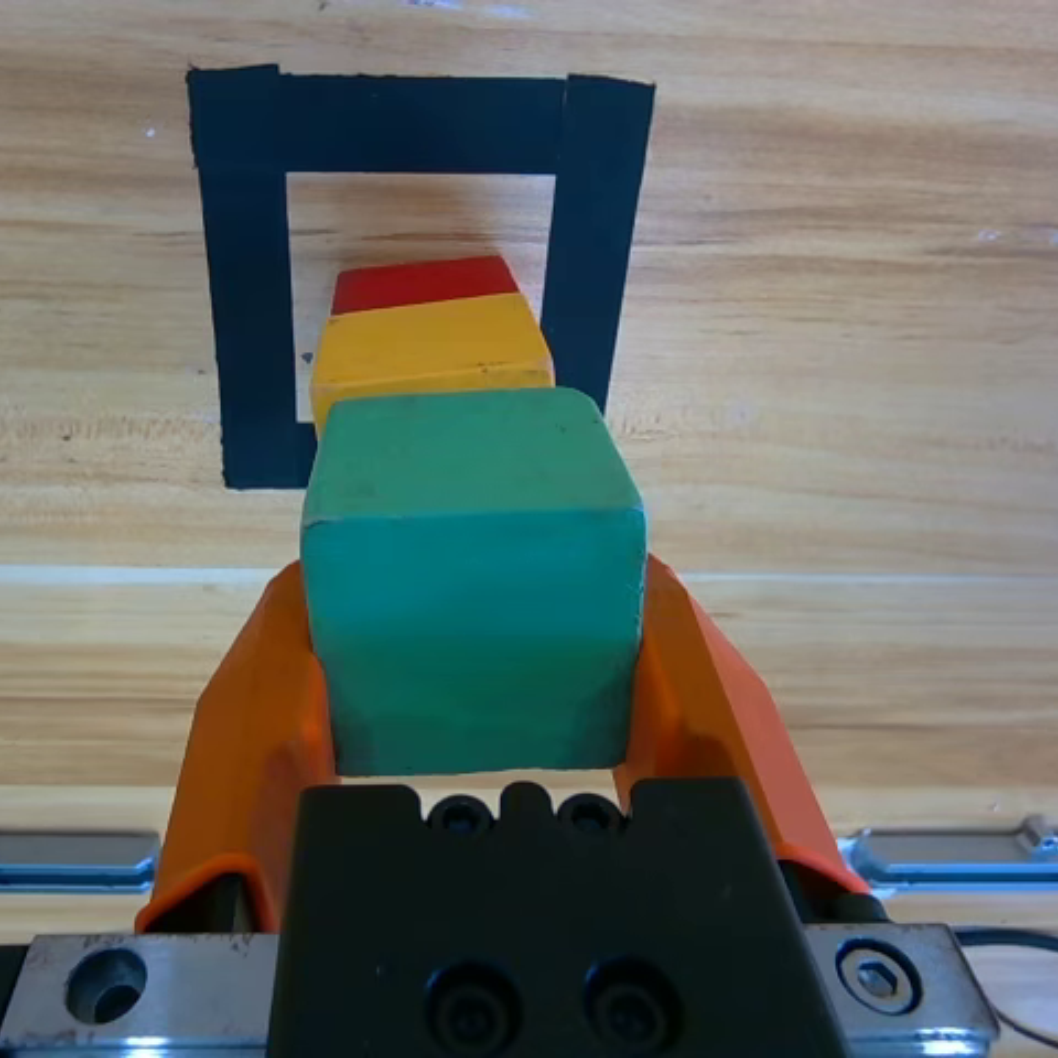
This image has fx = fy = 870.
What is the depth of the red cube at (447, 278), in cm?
19.3
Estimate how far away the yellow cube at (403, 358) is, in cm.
15.1
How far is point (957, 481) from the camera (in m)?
0.24
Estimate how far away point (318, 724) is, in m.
0.11
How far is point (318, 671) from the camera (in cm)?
11.3
